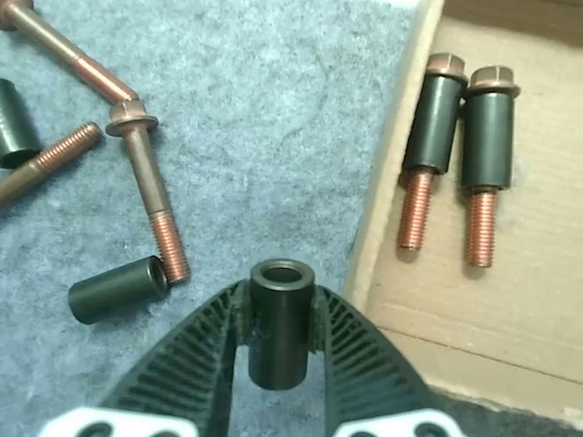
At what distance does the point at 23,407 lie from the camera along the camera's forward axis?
0.173 metres

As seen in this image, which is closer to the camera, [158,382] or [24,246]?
[158,382]

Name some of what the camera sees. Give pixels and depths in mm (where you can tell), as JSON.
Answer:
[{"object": "sleeve", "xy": [280, 340], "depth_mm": 111}, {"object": "cardboard box", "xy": [393, 219]}]

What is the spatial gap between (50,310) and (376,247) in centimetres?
14.4

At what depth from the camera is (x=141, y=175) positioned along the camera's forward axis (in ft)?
0.549

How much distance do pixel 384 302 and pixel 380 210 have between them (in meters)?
0.061

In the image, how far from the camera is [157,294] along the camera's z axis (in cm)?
16.0

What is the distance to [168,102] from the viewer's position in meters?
0.179

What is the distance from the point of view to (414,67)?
122 millimetres

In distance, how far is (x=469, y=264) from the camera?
0.165m

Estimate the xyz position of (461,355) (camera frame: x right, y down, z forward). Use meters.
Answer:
(0.063, 0.054, 0.164)

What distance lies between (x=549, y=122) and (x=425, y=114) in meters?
0.056

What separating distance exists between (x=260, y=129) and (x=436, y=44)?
0.269ft

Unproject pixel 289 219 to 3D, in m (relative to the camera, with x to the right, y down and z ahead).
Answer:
(-0.005, 0.000, 0.172)

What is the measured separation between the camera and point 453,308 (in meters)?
0.165

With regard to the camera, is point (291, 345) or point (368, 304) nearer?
point (291, 345)

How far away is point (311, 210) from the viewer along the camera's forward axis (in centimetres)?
17.2

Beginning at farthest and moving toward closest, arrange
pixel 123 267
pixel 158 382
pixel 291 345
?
pixel 123 267
pixel 291 345
pixel 158 382
